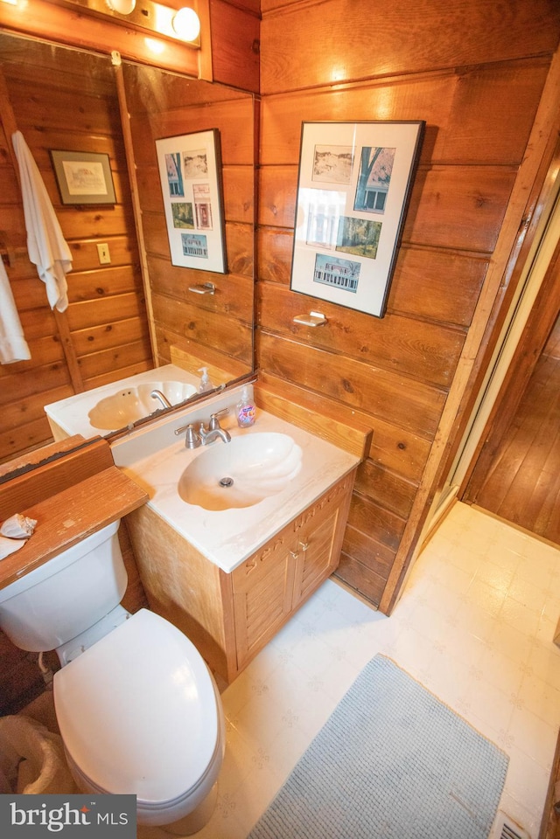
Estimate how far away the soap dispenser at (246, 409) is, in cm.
146.9
